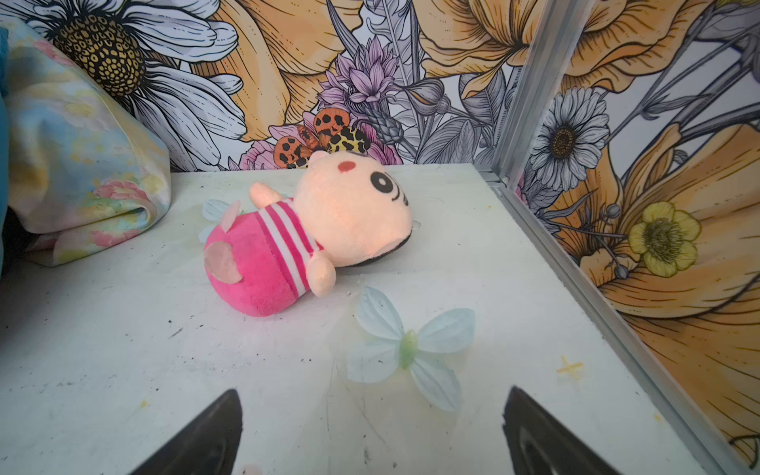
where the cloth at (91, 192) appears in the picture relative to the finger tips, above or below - above
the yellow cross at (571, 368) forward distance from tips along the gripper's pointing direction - 8.1 centimeters
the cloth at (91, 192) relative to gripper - left: 29.1 centimeters, up: 1.5 centimeters, forward: 21.6 centimeters
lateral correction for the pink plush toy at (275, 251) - left
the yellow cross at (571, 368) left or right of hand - right
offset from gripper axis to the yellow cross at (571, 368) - right: 15.5 centimeters, down: 8.0 centimeters
